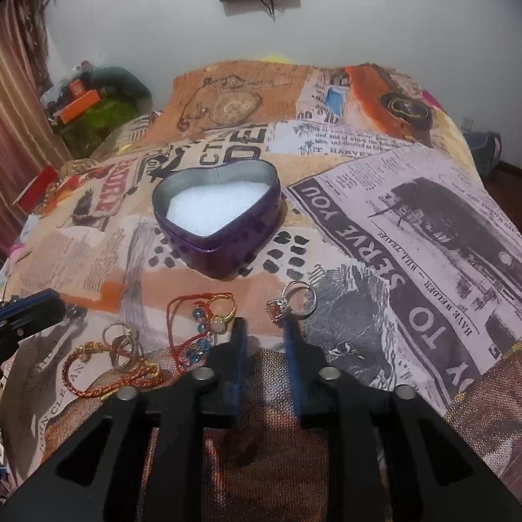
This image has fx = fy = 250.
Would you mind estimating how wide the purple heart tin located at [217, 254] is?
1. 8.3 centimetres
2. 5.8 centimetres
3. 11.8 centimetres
1. 8.3 centimetres
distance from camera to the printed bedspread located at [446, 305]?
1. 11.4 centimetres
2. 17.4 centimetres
1. 11.4 centimetres
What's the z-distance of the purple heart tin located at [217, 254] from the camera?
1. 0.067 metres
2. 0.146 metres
2. 0.146 metres
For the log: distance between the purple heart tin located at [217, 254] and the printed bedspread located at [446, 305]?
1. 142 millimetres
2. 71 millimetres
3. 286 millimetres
1. 142 millimetres
